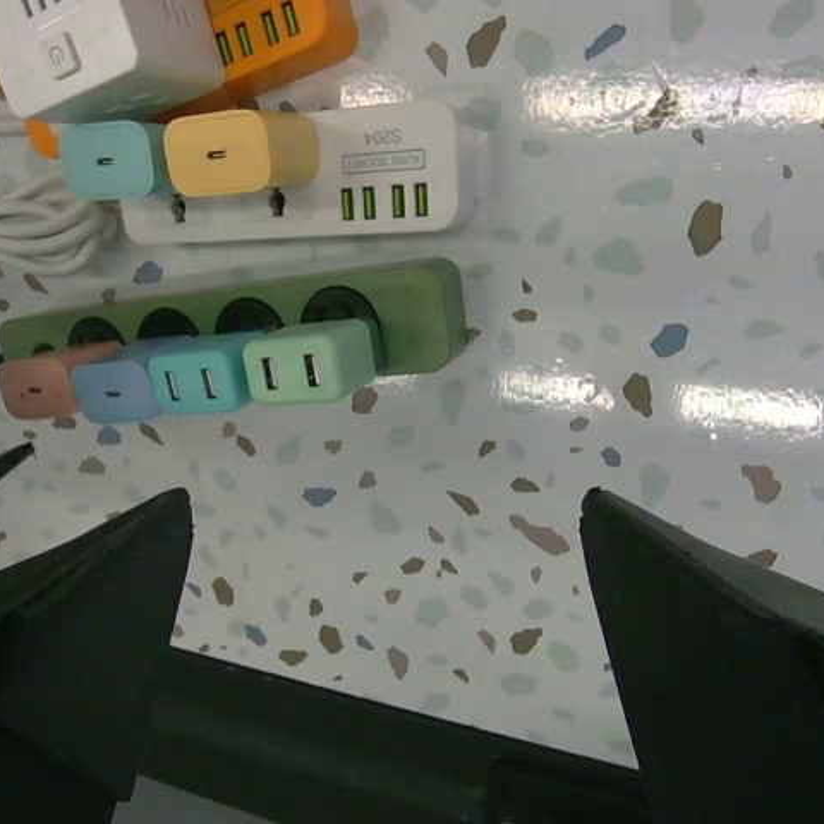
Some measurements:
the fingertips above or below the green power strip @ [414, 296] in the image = Below
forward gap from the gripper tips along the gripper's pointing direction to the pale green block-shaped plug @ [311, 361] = 0.095 m
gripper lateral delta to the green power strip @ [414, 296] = Right by 0.011 m
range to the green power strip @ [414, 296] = 0.277 m
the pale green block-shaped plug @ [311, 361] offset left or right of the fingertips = Left by 0.028 m
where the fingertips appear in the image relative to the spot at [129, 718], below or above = Above
